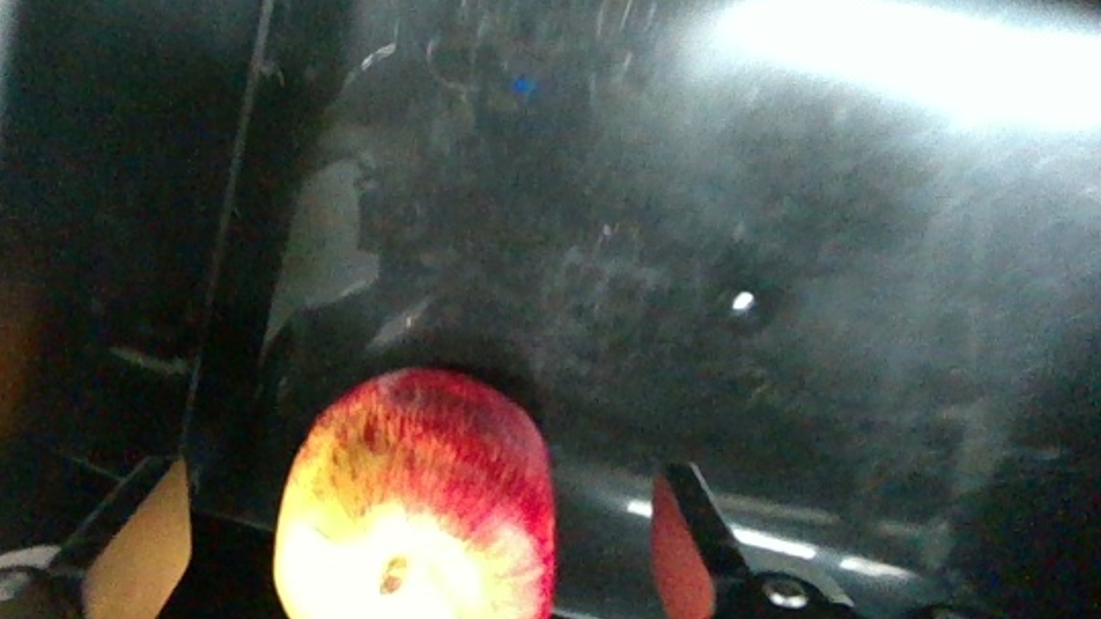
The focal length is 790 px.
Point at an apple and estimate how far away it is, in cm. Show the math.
Pixel: (415, 519)
Edges: (277, 527), (552, 534)
Apparent size = √((552 - 277)² + (534 - 527)²) = 275 px
Real size ≈ 6.5 cm
Distance from the camera = focal length × real size / apparent size = 790 × 6.5 / 275 = 18.7 cm
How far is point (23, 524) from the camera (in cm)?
17.3
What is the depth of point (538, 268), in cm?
22.7
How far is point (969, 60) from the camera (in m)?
0.204
